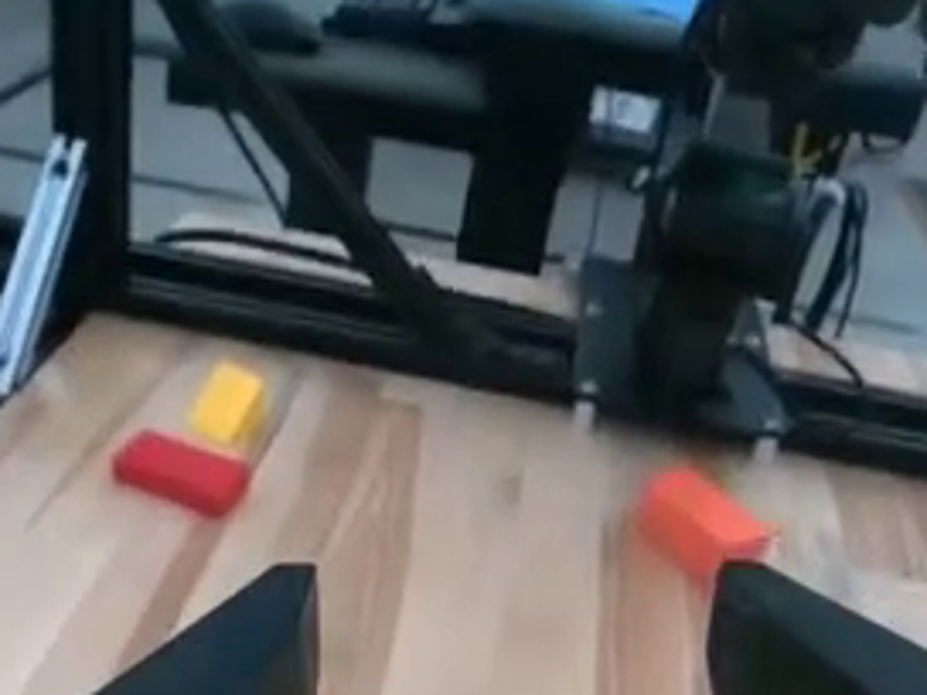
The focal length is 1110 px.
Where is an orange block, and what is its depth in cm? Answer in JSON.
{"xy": [700, 516], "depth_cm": 53.8}
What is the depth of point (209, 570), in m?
0.496
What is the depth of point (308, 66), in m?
1.010
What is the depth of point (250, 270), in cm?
72.0
